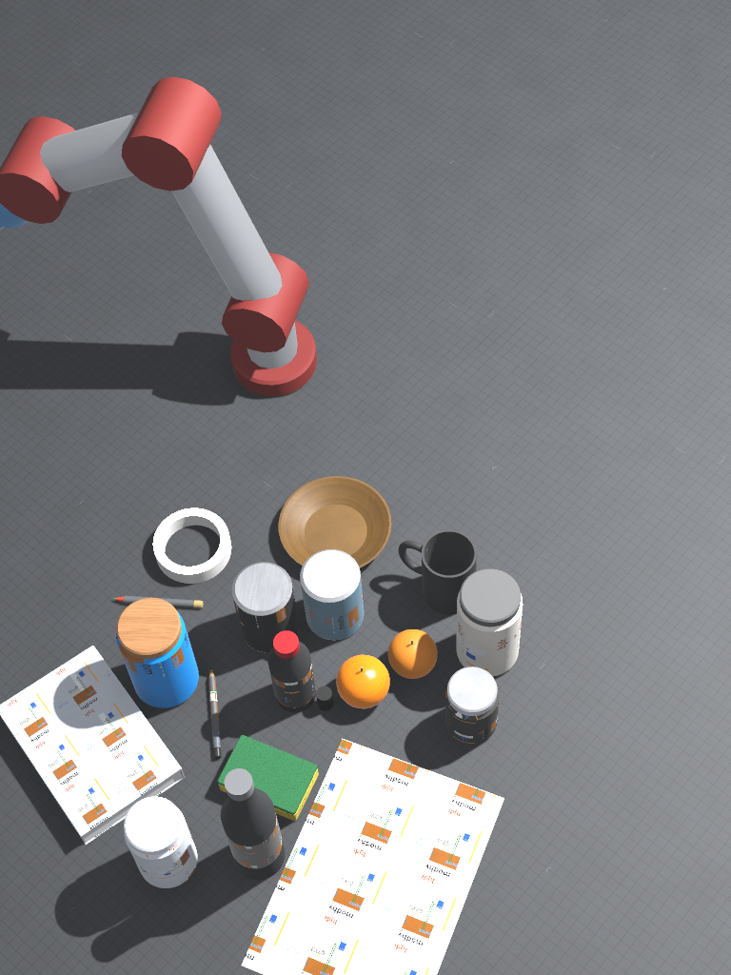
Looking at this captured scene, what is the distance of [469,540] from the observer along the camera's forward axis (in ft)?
6.581

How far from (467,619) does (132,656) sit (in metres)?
0.396

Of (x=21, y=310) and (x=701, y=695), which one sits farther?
(x=21, y=310)

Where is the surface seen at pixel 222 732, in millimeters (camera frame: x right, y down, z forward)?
(-176, 301, 1990)

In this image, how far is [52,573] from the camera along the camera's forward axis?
2.119 meters

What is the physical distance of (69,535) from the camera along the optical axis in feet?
7.049

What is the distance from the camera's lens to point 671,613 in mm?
2050

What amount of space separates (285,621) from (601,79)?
1.088 metres

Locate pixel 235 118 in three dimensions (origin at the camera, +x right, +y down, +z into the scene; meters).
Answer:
(-0.204, -0.578, 2.538)

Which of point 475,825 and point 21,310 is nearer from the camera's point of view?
point 475,825

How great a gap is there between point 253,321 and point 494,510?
1.324 feet

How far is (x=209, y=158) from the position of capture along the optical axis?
1.952 meters

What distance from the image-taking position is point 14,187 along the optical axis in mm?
2010

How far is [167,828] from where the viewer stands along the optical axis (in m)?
1.795

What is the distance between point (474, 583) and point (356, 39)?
1103 mm

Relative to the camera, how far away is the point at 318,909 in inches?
73.56

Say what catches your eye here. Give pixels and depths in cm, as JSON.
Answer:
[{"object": "jar", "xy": [471, 705], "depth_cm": 189.2}, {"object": "sponge", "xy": [273, 774], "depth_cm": 192.9}]

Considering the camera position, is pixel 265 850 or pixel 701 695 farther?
pixel 701 695
